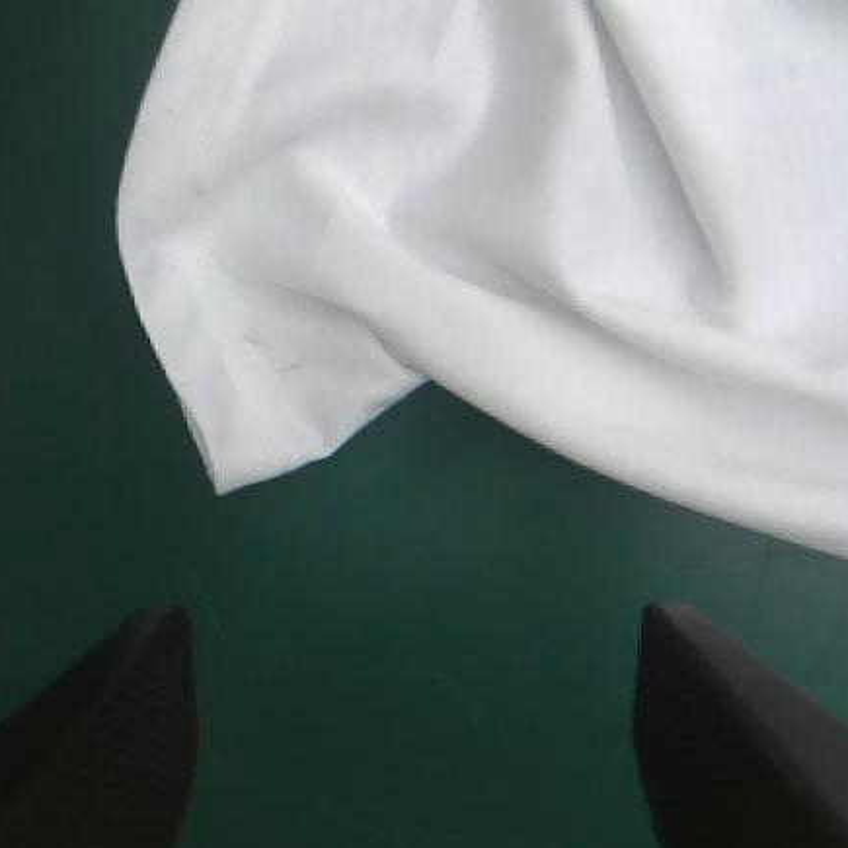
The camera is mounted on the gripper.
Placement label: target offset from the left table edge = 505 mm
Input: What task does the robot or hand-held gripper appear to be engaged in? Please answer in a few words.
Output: Handling or grasping fabric
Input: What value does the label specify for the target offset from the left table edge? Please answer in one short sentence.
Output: The label specifies a target offset of 505 mm.
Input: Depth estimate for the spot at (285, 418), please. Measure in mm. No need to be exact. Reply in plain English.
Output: That's 230 mm.
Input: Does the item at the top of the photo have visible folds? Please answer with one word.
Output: Yes
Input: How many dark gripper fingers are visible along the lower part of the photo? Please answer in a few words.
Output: Two gripper fingers
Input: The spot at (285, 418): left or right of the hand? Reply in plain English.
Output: Should be left.
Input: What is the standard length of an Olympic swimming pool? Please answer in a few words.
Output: Fifty metres
